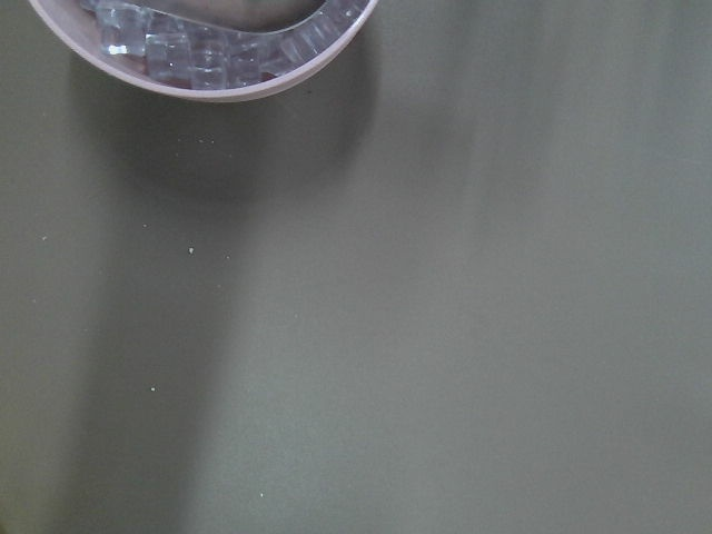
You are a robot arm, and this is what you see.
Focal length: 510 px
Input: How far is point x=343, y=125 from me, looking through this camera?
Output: 348 millimeters
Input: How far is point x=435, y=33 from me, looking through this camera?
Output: 348 millimeters
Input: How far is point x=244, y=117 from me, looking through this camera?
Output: 346 millimeters
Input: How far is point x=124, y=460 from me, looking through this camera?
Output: 353 millimeters
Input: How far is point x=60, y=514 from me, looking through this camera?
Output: 353 millimeters
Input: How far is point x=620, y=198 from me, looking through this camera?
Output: 356 millimeters
